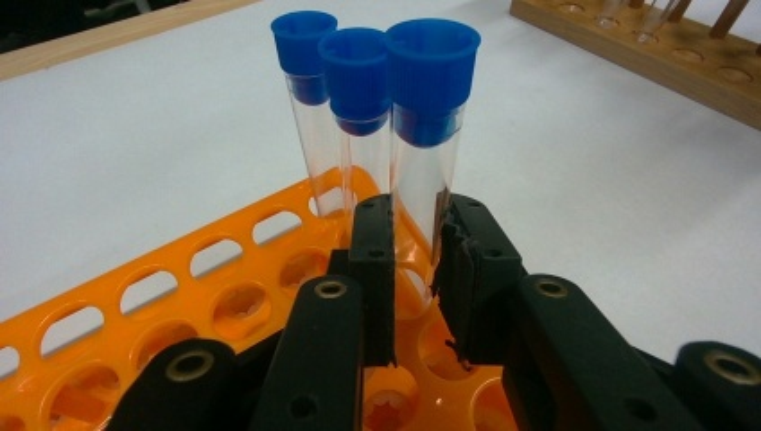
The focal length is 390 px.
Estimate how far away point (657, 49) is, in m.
0.264
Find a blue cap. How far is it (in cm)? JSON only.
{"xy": [352, 49], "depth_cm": 7.5}
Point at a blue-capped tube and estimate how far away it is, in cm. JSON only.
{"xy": [302, 27], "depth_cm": 9.7}
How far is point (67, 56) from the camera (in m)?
0.339
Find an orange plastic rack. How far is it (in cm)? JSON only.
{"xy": [225, 300], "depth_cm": 12.2}
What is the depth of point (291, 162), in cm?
22.6
